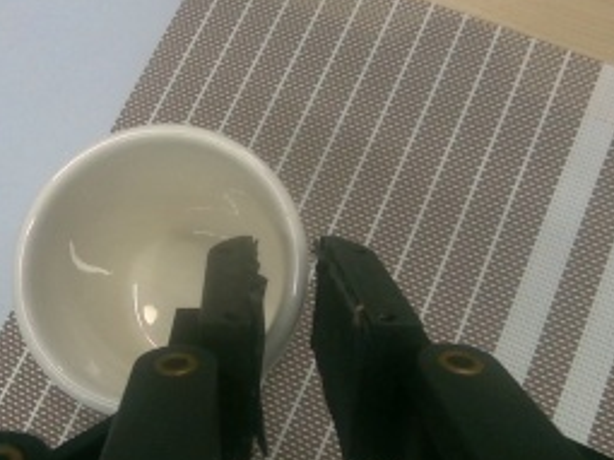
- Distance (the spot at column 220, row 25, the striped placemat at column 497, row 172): 11.5 cm.
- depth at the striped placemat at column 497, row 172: 19.0 cm.
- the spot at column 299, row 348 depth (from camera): 17.2 cm.
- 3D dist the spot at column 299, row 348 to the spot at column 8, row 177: 12.3 cm.
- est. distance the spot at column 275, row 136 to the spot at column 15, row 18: 11.7 cm.
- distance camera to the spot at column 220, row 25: 20.1 cm.
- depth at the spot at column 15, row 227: 17.6 cm.
